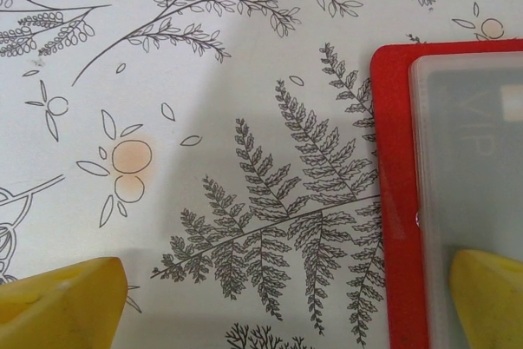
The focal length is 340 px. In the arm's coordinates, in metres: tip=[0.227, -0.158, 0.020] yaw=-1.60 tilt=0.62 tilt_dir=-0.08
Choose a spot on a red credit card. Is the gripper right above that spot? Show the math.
Red credit card: at (392, 60)
Where the gripper would land: (286, 265)
Gap right in the image ~ 0.035 m
Gap up in the image ~ 0.063 m
Image right, in the arm's axes = (cos(yaw), sin(yaw)) = (cos(-1.60), sin(-1.60)) = (-0.029, -1.000)
Image up, in the arm's axes = (-sin(yaw), cos(yaw)) = (1.000, -0.029)
Move = gap right * image right + gap up * image up = 0.035 * (-0.029, -1.000) + 0.063 * (1.000, -0.029) = (0.062, -0.037) m
Target = tip + move = (0.227, -0.158) + (0.062, -0.037) = (0.289, -0.195) m
Length of the move = sqrt(0.062**2 + (-0.037)**2) = 0.072 m
Lined up (within 0.02 m)? 0.072 >= 0.02, so no
